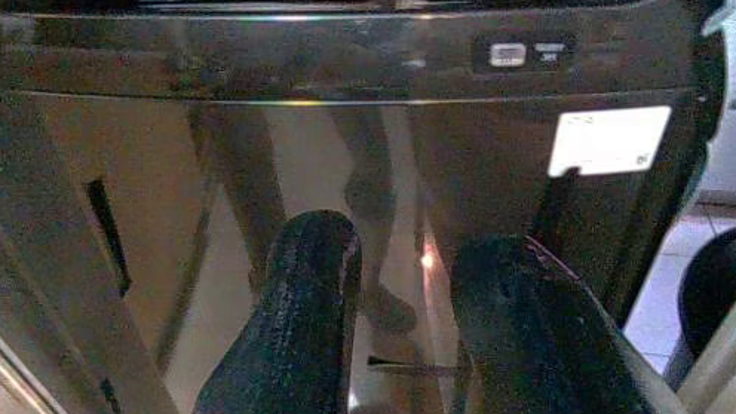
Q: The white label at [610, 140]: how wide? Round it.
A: 2 inches
